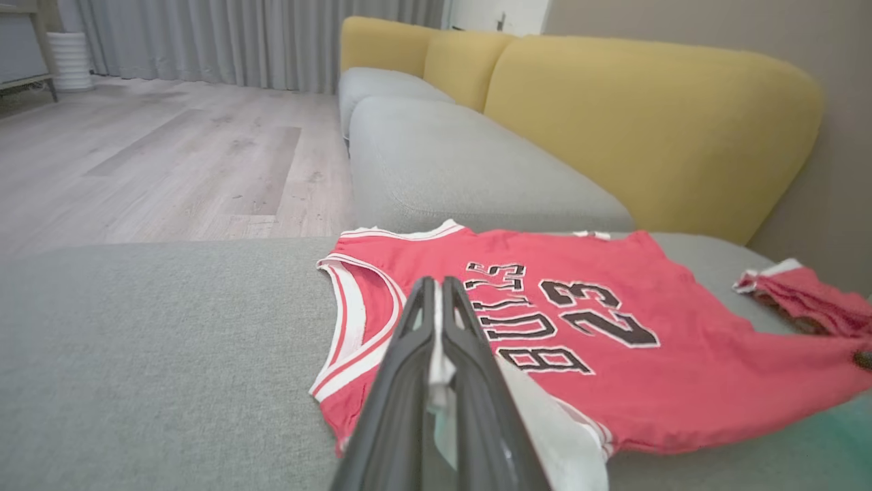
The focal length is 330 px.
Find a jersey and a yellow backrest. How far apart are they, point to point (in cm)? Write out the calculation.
Jersey: at (661, 370), depth ≈ 25.4 cm
Yellow backrest: at (682, 123), depth ≈ 66.9 cm
Gap in the image plane ≈ 49.7 cm
Depth gap = 66.9 - 25.4 = 41.5 cm
Distance = √(gap in the image plane² + depth gap²) = √(49.7² + 41.5²) = 64.7 cm
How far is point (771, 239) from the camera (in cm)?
75.9
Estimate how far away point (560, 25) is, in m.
1.516
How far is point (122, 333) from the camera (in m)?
0.229
